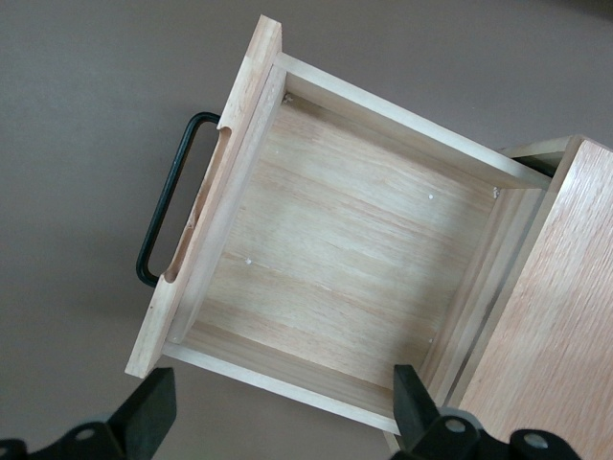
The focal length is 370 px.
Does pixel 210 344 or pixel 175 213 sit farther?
pixel 175 213

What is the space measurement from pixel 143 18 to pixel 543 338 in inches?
25.62

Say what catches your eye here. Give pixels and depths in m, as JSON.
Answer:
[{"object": "drawer", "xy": [344, 267], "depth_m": 0.401}]

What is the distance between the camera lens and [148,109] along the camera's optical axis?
56.7cm

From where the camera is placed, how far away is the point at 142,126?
56.9 centimetres

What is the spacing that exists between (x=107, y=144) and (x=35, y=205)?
0.147 m

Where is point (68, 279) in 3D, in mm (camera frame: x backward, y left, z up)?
(-591, 385, -70)

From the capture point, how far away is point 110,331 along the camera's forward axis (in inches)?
23.92

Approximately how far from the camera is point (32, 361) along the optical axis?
60.4 centimetres

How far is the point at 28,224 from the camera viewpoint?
575 mm

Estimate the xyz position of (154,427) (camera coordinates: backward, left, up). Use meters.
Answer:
(-0.127, 0.053, -0.066)

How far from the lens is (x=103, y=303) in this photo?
1.971 feet

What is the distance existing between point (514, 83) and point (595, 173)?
0.380 meters

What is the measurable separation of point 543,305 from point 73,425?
723mm

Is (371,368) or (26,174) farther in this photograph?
(26,174)

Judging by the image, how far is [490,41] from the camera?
1.949 feet

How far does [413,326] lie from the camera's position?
1.358ft

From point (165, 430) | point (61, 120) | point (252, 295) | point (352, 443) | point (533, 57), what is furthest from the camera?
point (352, 443)
